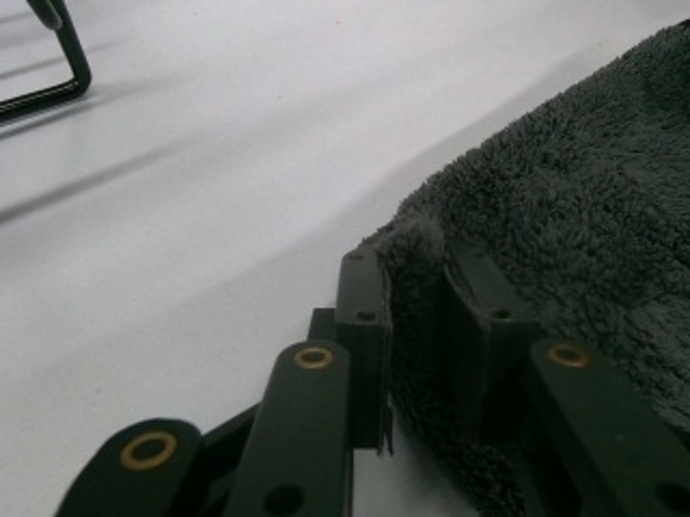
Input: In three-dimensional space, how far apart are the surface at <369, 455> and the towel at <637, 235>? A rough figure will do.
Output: 7 centimeters
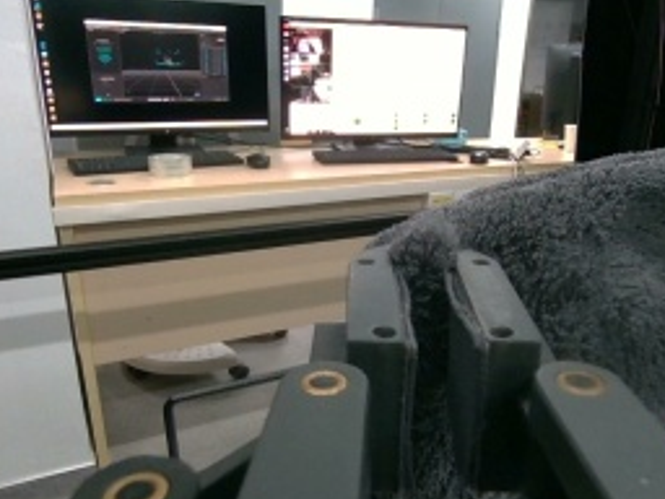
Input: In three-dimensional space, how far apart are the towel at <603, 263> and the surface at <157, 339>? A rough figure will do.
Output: 137 centimeters
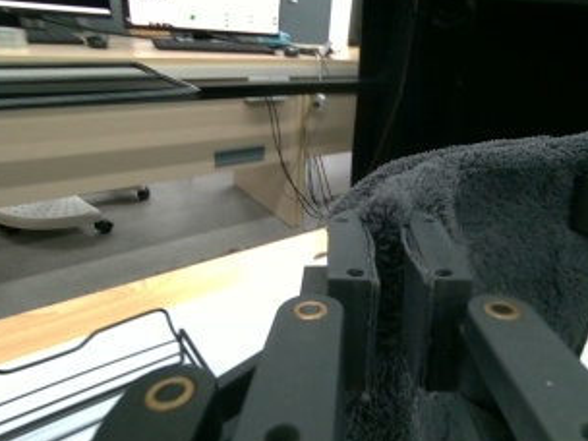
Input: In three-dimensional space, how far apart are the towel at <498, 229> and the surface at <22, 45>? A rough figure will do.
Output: 145 centimeters
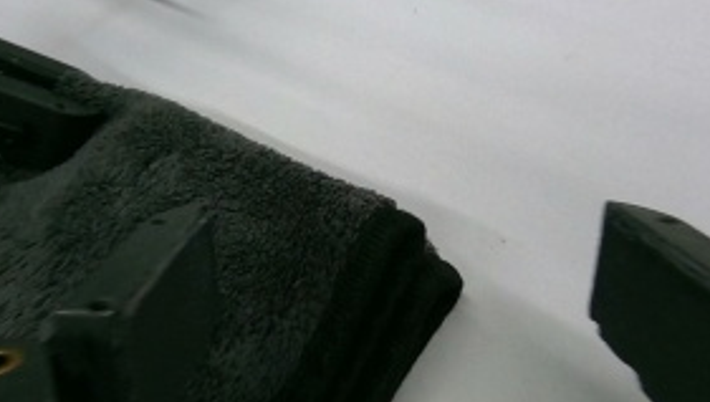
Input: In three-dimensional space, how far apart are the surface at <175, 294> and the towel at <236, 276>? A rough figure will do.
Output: 5 centimeters
